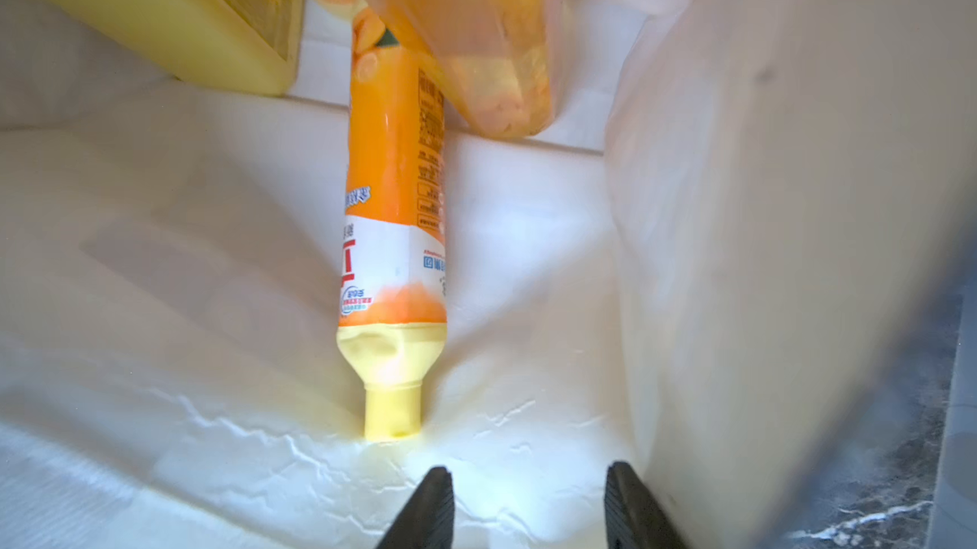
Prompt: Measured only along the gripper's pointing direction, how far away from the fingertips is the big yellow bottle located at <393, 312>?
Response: 95 millimeters

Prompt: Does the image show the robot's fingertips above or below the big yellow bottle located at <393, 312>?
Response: below

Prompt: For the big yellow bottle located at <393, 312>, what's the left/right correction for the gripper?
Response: left: 68 millimeters

